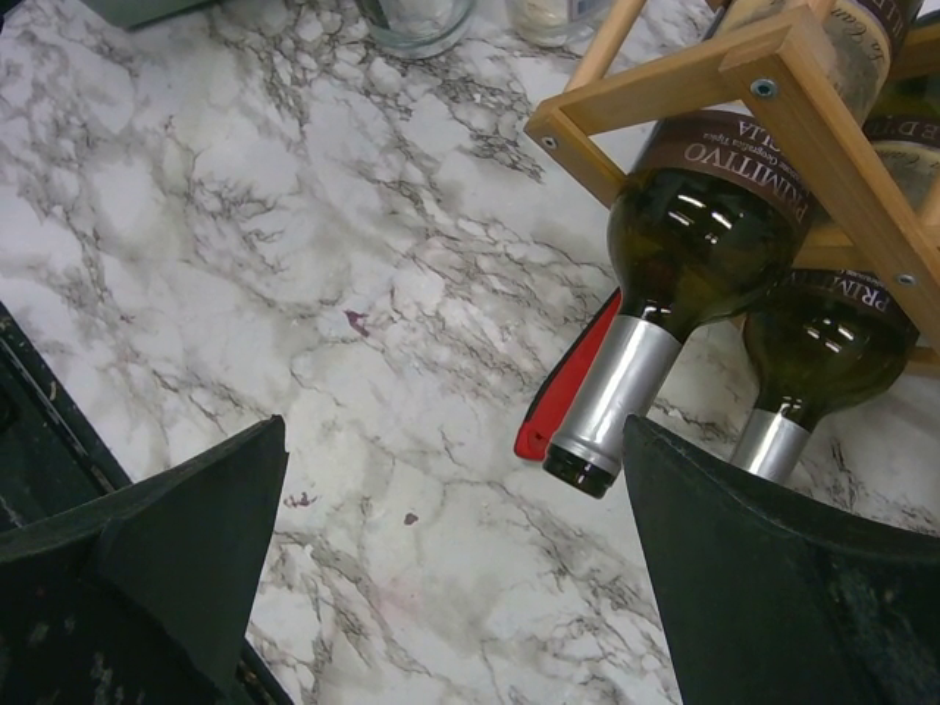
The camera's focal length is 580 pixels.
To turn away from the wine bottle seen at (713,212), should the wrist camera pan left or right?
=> left
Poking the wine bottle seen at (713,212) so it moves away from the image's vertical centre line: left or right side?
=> left
